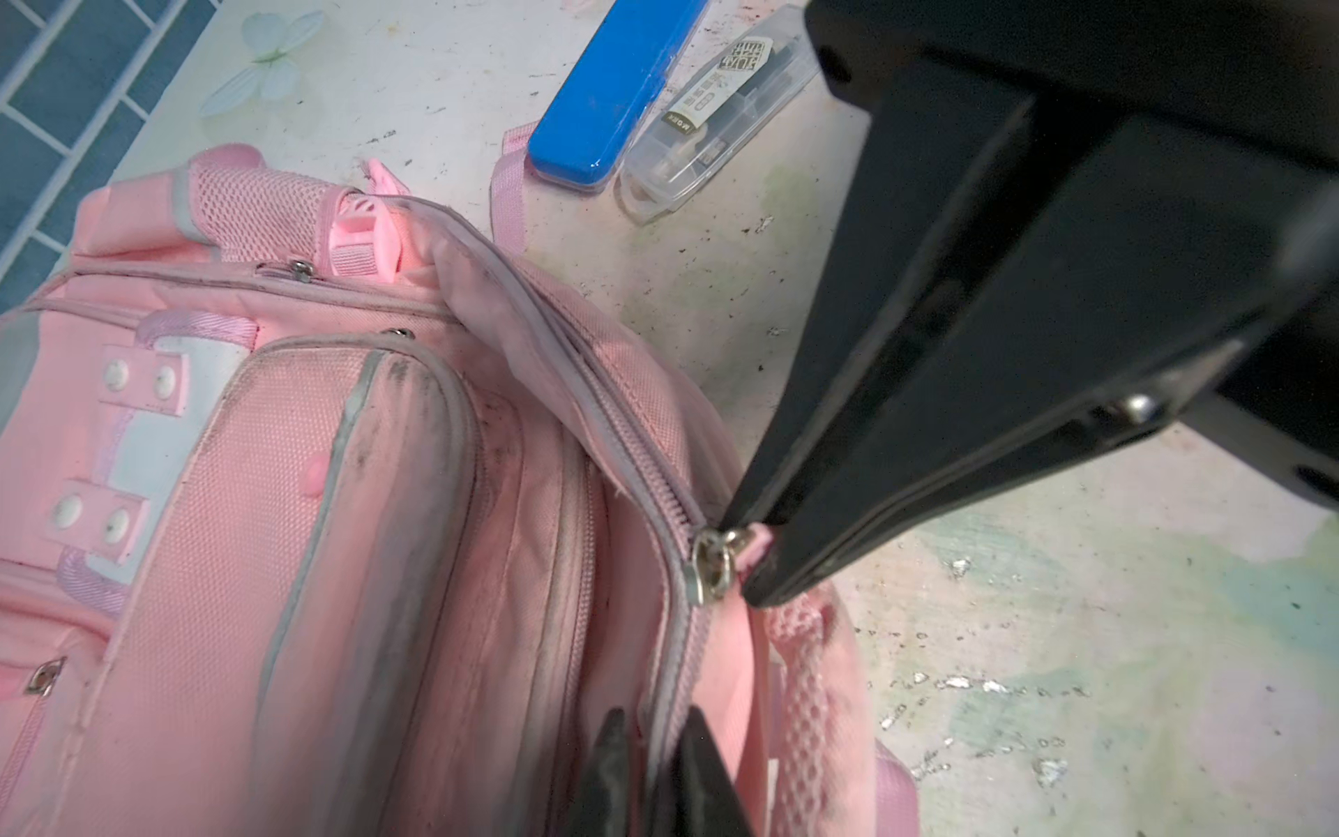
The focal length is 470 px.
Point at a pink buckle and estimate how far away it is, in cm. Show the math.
Location: (141, 373)
Edges: (138, 408), (148, 349)
Apparent size = √((148 - 138)² + (408 - 349)²) = 60 px
Actual size ≈ 2.5 cm
Distance = focal length × actual size / apparent size = 470 × 2.5 / 60 = 19.6 cm
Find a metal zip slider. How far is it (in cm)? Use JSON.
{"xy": [708, 570], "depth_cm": 8.7}
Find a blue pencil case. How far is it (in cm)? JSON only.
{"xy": [616, 79], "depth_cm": 26.9}
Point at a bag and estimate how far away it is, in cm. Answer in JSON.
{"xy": [365, 483], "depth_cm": 17.1}
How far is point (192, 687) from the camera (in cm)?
16.8
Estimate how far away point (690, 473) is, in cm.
10.0
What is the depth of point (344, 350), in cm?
18.6
